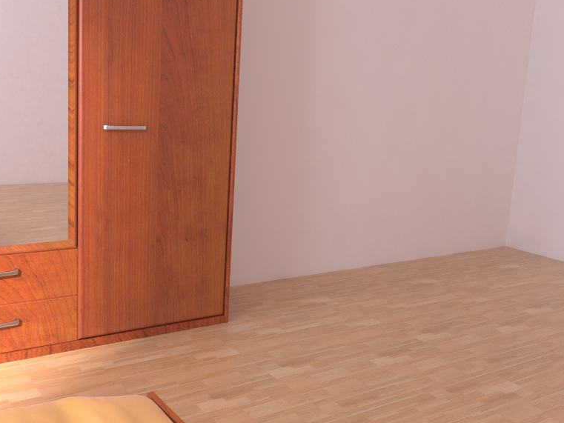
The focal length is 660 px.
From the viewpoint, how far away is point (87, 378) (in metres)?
2.40

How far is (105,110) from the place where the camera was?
253 centimetres

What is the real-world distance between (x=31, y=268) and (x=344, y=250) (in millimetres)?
2060

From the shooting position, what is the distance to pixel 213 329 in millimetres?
2967

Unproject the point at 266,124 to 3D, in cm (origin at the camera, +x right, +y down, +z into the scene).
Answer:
(-8, -47, 354)

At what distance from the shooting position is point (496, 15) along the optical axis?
446cm

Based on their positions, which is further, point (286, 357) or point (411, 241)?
point (411, 241)

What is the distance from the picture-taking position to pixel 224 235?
9.72 feet

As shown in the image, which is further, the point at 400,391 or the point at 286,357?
the point at 286,357

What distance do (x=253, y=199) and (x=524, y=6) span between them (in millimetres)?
2493

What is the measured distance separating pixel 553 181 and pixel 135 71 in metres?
3.24

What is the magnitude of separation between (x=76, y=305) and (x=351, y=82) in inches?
81.3

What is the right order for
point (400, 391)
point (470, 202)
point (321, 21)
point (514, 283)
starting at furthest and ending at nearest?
point (470, 202), point (514, 283), point (321, 21), point (400, 391)

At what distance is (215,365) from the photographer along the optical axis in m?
2.59

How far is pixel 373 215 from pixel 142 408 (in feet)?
9.02

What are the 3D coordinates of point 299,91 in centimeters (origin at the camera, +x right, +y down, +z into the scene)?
(9, -66, 362)

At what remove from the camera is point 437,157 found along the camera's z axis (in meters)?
4.38

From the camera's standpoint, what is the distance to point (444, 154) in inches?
174

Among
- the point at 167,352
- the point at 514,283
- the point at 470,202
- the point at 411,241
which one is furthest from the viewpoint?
the point at 470,202

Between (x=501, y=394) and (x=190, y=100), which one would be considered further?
(x=190, y=100)

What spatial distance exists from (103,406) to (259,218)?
7.04ft

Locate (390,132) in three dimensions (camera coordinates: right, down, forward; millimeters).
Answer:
(666, -490, 4085)

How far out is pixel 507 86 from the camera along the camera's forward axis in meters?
4.66
